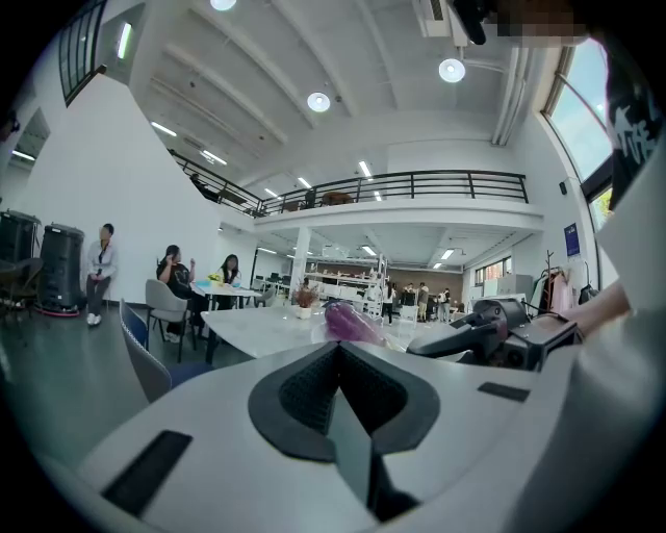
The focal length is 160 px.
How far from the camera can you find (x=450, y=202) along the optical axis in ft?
8.774

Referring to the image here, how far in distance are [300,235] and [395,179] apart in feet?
9.688

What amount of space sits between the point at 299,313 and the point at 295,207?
183.64 inches

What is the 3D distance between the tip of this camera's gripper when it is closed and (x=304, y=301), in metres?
1.066

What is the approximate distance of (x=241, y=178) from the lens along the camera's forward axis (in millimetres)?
6951

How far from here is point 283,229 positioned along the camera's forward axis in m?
4.822

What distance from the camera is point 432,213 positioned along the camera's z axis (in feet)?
9.381

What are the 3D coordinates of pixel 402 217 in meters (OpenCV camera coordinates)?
(1.387, -1.038, 3.119)

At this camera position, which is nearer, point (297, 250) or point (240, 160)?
point (297, 250)

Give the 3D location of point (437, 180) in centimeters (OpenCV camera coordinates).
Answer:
(240.3, -203.7, 311.5)

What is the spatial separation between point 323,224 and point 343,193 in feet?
3.905

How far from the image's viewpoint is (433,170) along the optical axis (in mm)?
3126

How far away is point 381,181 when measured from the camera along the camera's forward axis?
388.4 centimetres

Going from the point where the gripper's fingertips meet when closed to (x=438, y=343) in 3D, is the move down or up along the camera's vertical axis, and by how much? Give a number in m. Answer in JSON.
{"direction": "down", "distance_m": 0.030}

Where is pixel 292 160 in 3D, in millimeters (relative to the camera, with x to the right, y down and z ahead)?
(-1758, -4249, 5559)

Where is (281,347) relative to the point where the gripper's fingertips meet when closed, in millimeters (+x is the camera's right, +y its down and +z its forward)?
(-245, 297, 506)

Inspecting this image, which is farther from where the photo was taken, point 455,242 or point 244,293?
point 455,242

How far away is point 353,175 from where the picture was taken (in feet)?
21.146

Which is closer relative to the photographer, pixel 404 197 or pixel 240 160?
pixel 404 197

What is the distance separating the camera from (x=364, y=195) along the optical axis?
4.242 meters

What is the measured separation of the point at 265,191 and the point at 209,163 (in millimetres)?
3343

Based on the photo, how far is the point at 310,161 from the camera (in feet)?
17.161

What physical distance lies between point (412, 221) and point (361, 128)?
3.919 meters

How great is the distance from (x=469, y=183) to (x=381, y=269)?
293.0 centimetres

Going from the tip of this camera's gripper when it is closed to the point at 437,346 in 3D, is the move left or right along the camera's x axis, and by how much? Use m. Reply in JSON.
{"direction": "right", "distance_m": 0.101}

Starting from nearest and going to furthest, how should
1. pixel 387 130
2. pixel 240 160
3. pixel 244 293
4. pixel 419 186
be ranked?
pixel 244 293 < pixel 419 186 < pixel 387 130 < pixel 240 160

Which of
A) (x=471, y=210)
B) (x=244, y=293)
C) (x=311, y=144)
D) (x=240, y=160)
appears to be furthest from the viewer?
(x=240, y=160)
